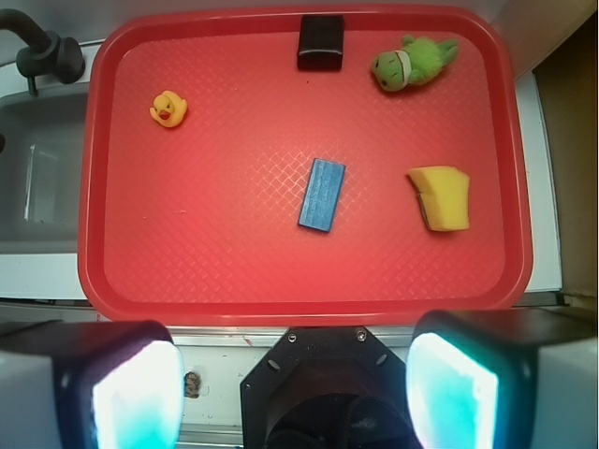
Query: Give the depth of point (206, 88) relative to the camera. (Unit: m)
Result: About 0.310 metres.
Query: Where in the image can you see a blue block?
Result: (321, 194)
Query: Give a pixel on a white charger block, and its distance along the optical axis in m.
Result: No white charger block visible.
